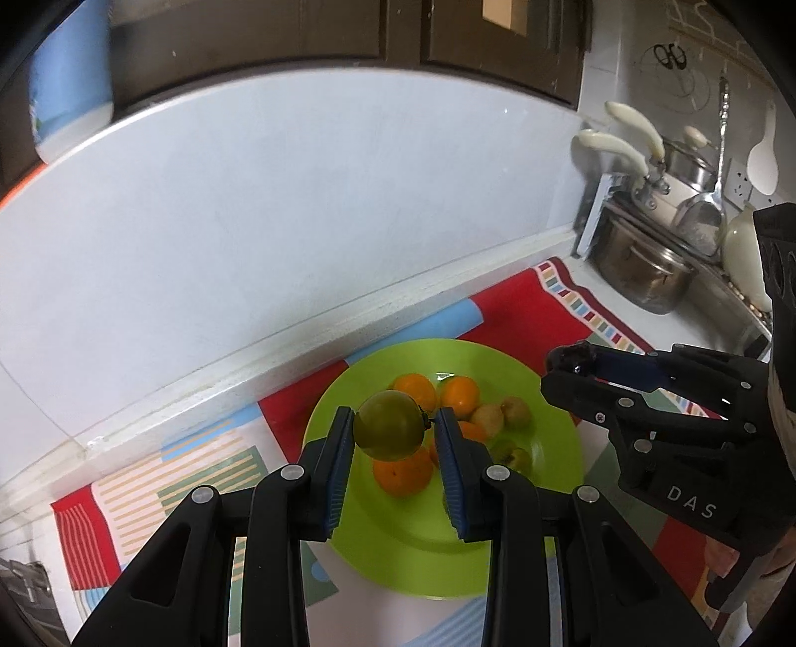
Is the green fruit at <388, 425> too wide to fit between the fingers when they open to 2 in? Nope
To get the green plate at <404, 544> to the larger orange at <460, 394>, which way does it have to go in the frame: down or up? up
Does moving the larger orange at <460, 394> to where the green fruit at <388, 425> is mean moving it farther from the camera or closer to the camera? closer
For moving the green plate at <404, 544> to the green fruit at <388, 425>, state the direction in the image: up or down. up
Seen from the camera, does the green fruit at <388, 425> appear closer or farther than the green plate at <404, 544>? closer
